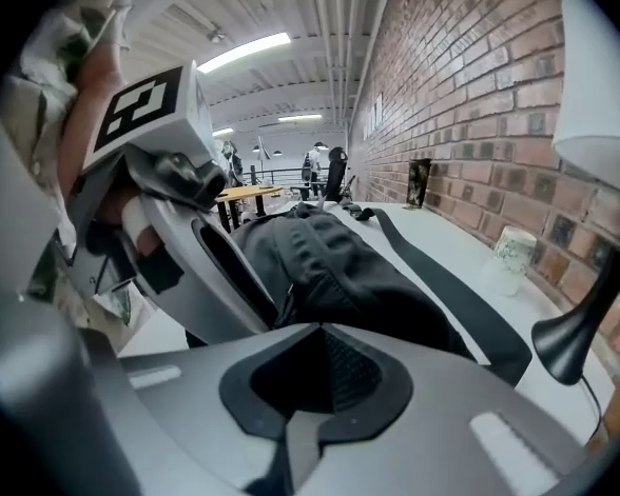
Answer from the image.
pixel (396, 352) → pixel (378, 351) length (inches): 0.3
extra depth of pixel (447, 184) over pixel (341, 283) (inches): 11.4
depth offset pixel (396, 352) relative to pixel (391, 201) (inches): -37.7
